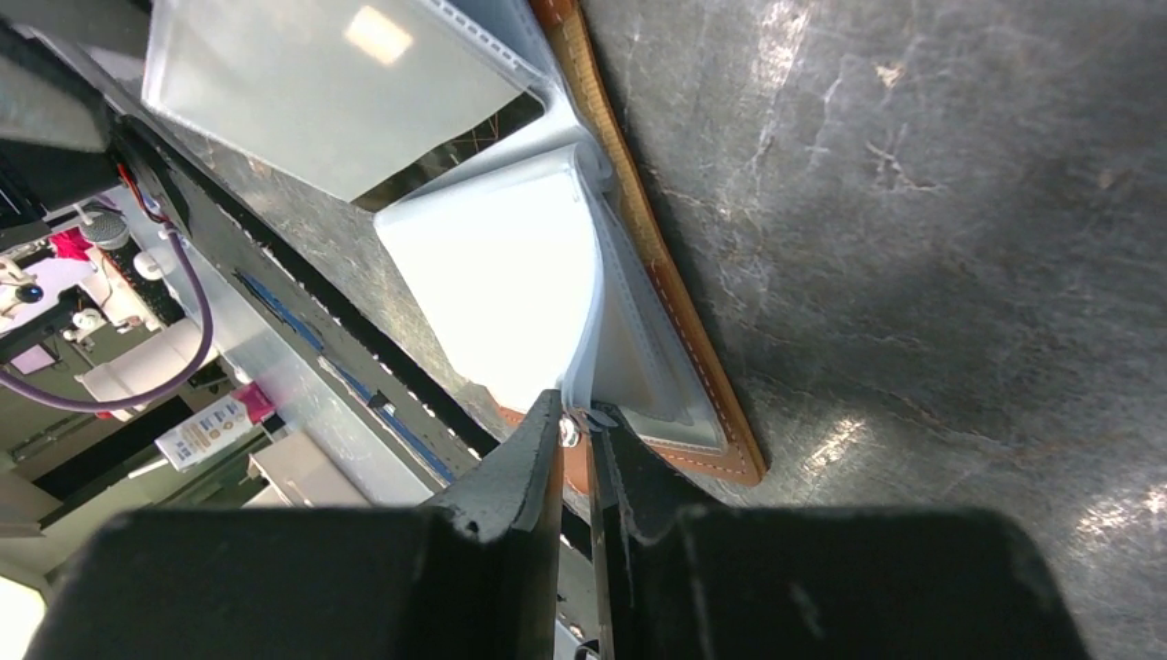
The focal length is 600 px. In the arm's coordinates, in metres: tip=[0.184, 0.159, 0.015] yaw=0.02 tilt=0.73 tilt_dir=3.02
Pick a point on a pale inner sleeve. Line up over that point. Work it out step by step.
Pale inner sleeve: pixel (502, 282)
Spot straight below the gripper: (602, 377)
Gap right in the picture ≈ -0.022 m
Gap up in the picture ≈ 0.026 m
Picture right, in the arm's axes = (cos(yaw), sin(yaw)) = (cos(0.02), sin(0.02)) = (1.000, 0.020)
Picture up, in the arm's axes = (-sin(yaw), cos(yaw)) = (-0.020, 1.000)
Move = gap right × picture right + gap up × picture up = -0.022 × (1.000, 0.020) + 0.026 × (-0.020, 1.000) = (-0.023, 0.026) m
Target = tip + move = (0.184, 0.159) + (-0.023, 0.026) = (0.161, 0.185) m
Distance to move = √((-0.023)² + 0.026²) = 0.035 m
Lined up already (within 0.02 m)? 0.035 ≥ 0.02, so no
